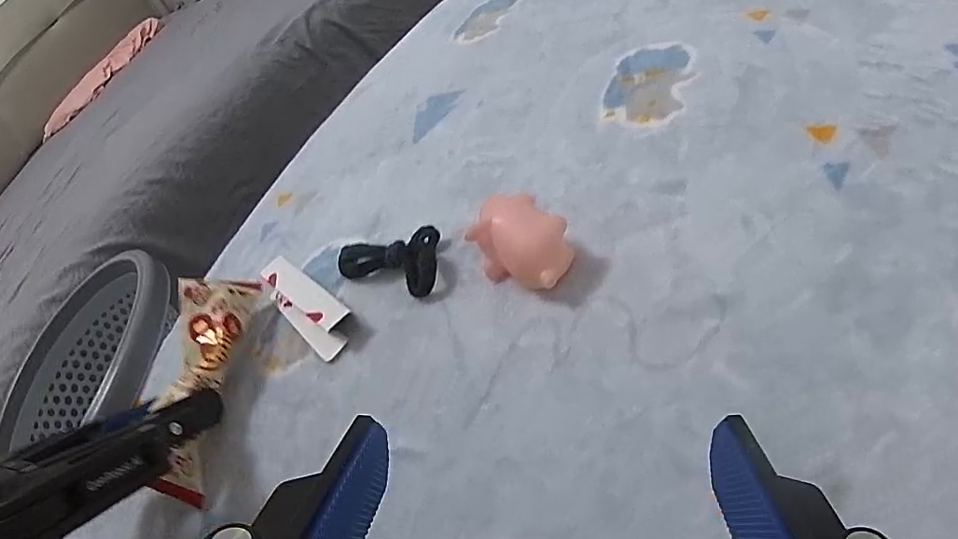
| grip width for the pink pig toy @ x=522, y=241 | 4 cm. |
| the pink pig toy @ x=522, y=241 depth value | 23 cm. |
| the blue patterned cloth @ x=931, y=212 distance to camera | 20 cm. |
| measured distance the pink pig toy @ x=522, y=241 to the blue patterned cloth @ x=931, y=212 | 17 cm. |
